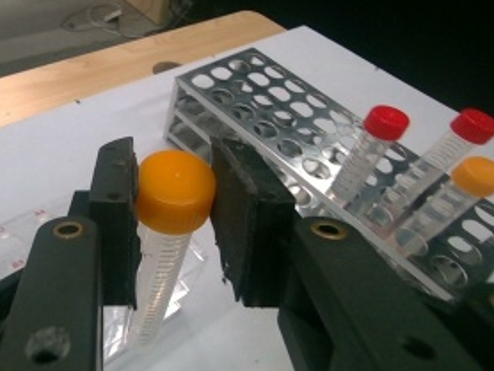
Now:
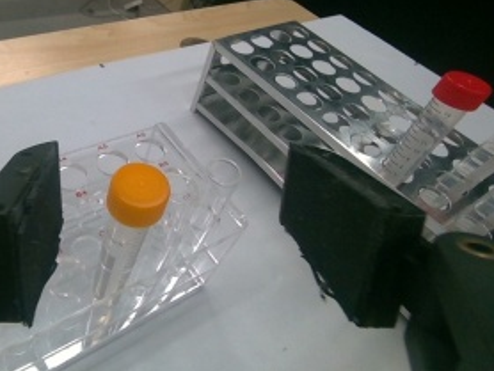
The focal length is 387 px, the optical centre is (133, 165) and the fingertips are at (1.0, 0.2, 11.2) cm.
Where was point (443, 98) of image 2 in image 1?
[371, 131]
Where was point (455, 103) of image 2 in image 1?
[382, 135]
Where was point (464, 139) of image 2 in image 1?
[407, 151]
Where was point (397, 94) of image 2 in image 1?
[347, 113]
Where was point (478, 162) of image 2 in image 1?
[419, 174]
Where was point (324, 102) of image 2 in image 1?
[279, 129]
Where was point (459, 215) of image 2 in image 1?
[399, 229]
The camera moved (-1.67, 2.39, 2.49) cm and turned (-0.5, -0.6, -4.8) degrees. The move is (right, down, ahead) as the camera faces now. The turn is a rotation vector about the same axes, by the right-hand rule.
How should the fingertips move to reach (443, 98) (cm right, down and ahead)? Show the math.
In image 1: (371, 131)
Lens distortion: small
With the camera's turn undone = (371, 131) rotated by (0.5, 0.6, 4.8) degrees = (379, 148)
Disparity in x = 379 - 443 = -64 px
Pixels from centre = 379 - 133 = 246 px
Depth = (focal length × move right - pixels from centre × move ahead) / disparity = (387 × (-1.67) - 246 × 2.49) / (-64) = (-646.29 - 612.54) / (-64) = -1258.83 / (-64) = 19.7 cm
Right of the camera ≈ 16.0 cm
Down from the camera ≈ -3.5 cm
From the fingertips = (right, down, depth) - fingertips = (16.0, -3.5, 19.7) - (1.0, 0.2, 11.2) = (15.0, -3.7, 8.5) cm
Between the fingers? no
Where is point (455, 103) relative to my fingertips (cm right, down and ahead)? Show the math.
In image 1: (382, 135)
Lens distortion: small
With the camera's turn undone = (382, 135) rotated by (0.5, 0.6, 4.8) degrees = (390, 153)
Disparity in x = 390 - 455 = -65 px
Pixels from centre = 390 - 133 = 257 px
Depth = (focal length × move right - pixels from centre × move ahead) / disparity = (387 × (-1.67) - 257 × 2.49) / (-65) = (-646.29 - 639.93) / (-65) = -1286.22 / (-65) = 19.8 cm
Right of the camera ≈ 16.7 cm
Down from the camera ≈ -3.2 cm
From the fingertips = (right, down, depth) - fingertips = (16.7, -3.2, 19.8) - (1.0, 0.2, 11.2) = (15.7, -3.4, 8.6) cm
Between the fingers? no
